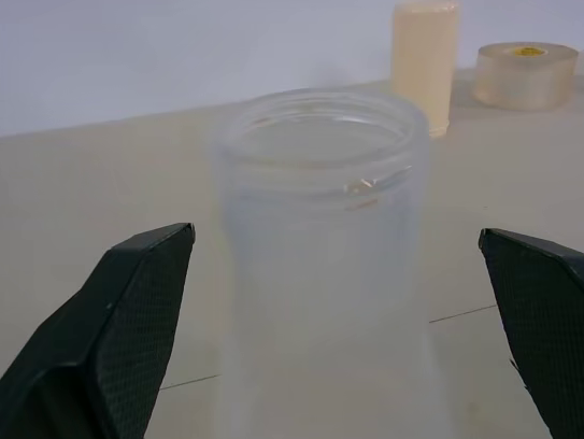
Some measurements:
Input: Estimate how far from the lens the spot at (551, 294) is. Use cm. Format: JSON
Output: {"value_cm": 7.2}
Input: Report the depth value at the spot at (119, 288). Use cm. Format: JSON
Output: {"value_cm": 6.5}
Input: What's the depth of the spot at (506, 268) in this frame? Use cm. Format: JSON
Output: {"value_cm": 8.9}
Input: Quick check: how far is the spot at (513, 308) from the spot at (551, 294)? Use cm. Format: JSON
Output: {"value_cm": 1.5}
